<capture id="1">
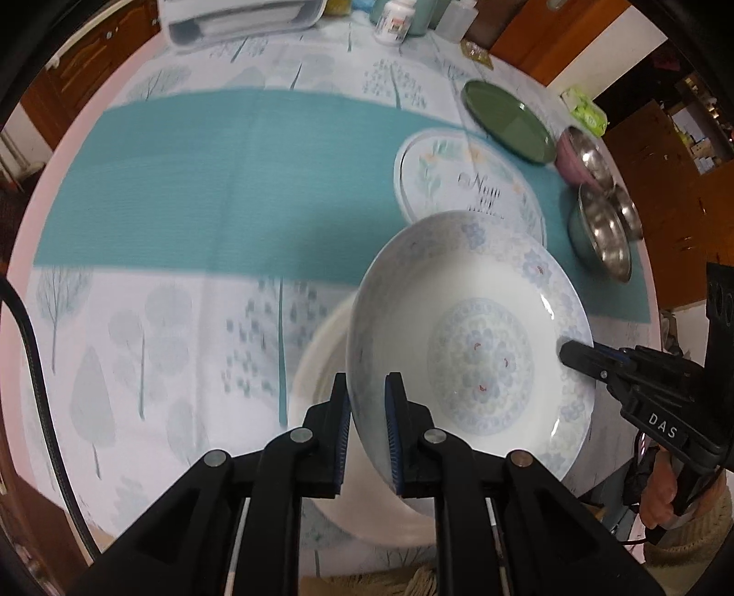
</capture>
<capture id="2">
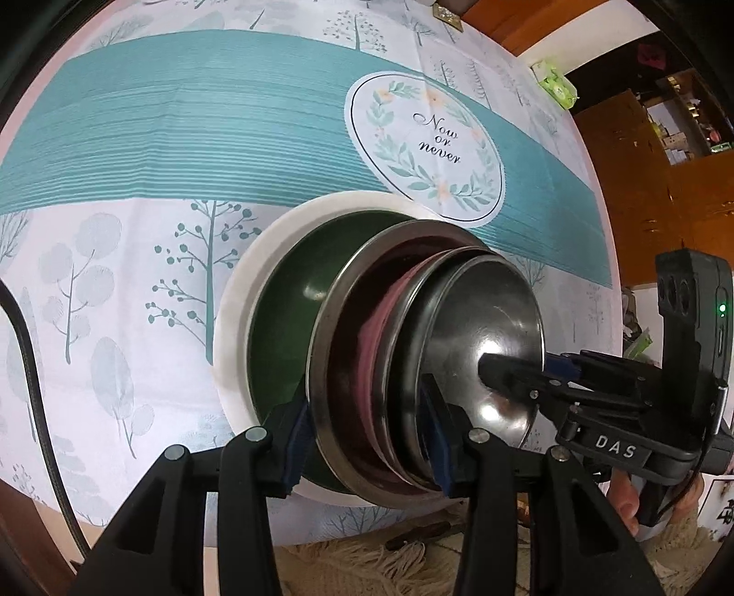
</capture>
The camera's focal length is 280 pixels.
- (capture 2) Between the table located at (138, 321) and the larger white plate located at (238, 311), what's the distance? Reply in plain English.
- Around 74 millimetres, point to point.
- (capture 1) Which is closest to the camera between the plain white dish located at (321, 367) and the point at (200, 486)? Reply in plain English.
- Pretty sure it's the point at (200, 486).
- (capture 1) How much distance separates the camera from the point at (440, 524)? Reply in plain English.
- Roughly 49 millimetres from the viewpoint.
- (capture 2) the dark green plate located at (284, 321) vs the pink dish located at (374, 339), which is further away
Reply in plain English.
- The dark green plate is the more distant one.
